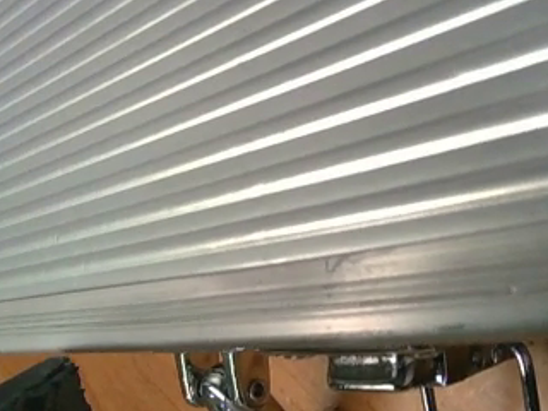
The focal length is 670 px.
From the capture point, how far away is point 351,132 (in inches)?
2.49

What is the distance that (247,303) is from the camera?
7.2cm

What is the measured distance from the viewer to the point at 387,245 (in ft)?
0.195

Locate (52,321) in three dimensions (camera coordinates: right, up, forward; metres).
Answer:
(-0.032, -0.017, 0.102)

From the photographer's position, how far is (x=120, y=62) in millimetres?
93

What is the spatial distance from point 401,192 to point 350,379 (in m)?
0.042

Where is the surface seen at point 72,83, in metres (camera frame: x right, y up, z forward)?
(-0.030, 0.018, 0.102)

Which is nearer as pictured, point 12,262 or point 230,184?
point 230,184

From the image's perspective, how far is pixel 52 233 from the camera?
0.342 ft

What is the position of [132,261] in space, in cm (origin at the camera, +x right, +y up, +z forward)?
(-1.8, -0.7, 8.8)

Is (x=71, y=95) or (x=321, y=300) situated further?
(x=71, y=95)

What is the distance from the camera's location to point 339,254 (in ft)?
0.208

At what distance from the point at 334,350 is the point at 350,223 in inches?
0.49

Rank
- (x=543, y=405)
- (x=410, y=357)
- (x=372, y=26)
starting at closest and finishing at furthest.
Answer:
(x=372, y=26) < (x=410, y=357) < (x=543, y=405)

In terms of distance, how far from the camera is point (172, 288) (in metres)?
0.082

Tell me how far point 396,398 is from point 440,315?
0.083 m

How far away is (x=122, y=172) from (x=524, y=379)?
0.240 feet

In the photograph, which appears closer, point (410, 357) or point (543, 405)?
point (410, 357)

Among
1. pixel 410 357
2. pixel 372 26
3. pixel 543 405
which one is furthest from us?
pixel 543 405

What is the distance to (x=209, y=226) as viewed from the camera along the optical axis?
7.8 centimetres

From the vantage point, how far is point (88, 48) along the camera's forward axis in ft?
0.327

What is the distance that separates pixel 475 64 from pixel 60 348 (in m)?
0.073
